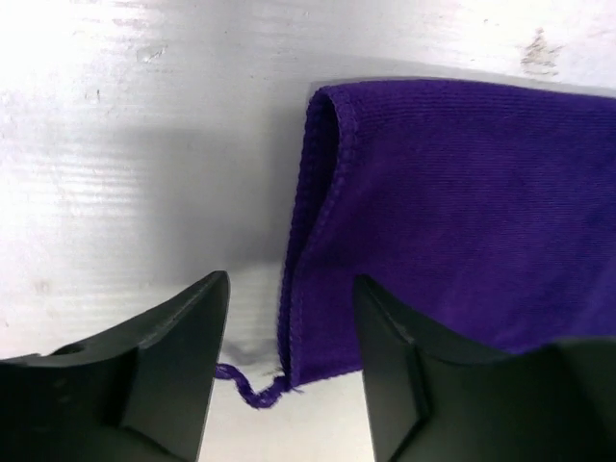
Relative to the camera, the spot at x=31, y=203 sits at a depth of 4.8 in.
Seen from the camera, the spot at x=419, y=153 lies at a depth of 5.5 in.
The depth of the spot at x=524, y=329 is 8.2 in.
